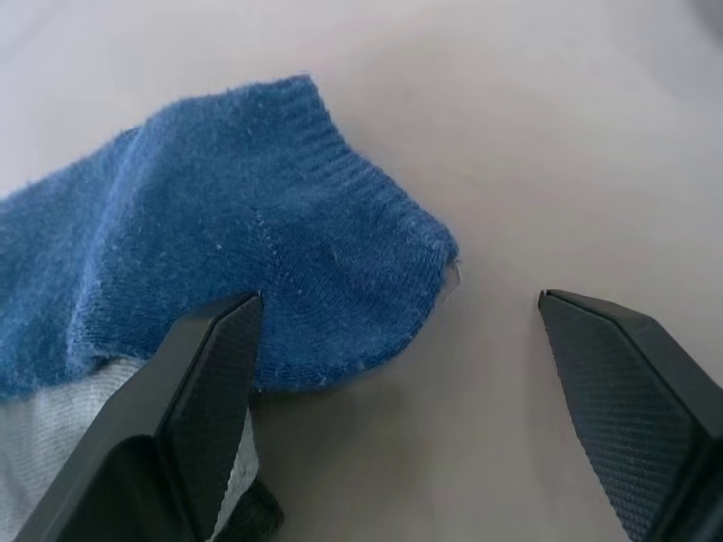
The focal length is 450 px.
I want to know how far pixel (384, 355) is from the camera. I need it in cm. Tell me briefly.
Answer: 10.0 centimetres, roughly.
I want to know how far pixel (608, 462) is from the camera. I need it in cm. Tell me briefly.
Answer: 7.5 centimetres, roughly.
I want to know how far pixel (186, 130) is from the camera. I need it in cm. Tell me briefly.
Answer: 11.9 centimetres, roughly.
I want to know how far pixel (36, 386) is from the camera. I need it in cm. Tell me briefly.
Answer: 10.4 centimetres, roughly.
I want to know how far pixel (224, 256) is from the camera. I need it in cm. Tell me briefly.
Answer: 10.7 centimetres, roughly.
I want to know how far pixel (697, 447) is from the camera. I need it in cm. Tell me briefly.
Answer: 5.7 centimetres, roughly.
